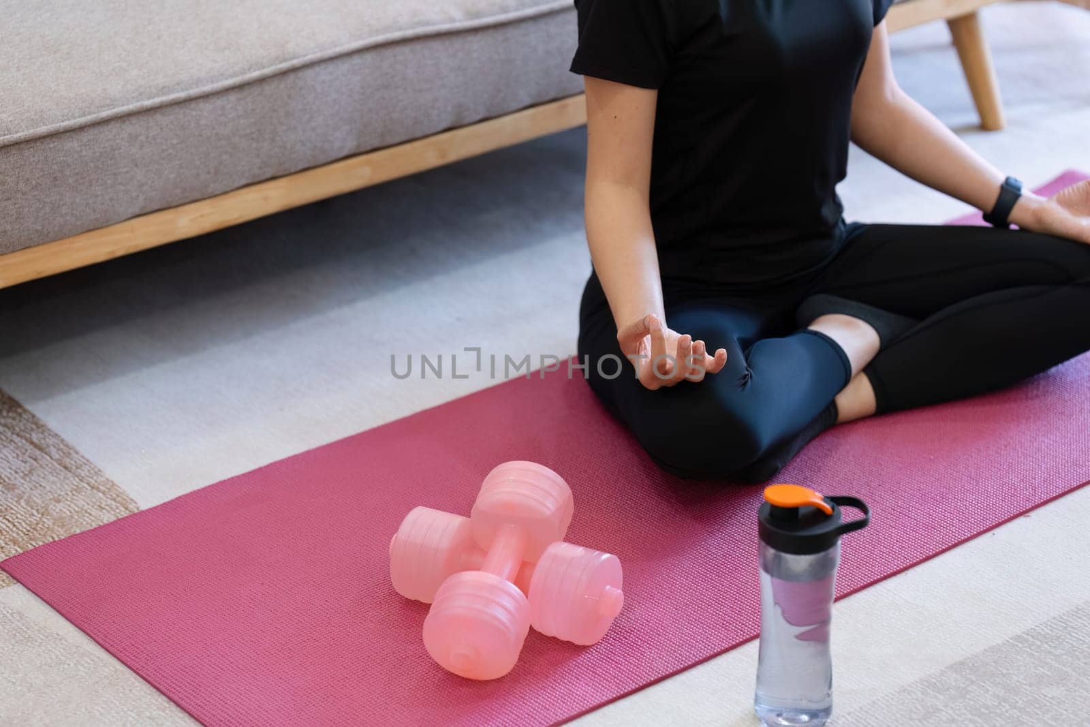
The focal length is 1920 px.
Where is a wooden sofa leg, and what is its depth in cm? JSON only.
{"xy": [978, 69], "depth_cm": 281.4}
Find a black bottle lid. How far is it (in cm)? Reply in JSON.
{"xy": [806, 519], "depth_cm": 151.4}
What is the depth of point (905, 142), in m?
2.083
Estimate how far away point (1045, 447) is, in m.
1.950
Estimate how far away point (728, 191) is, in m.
1.934
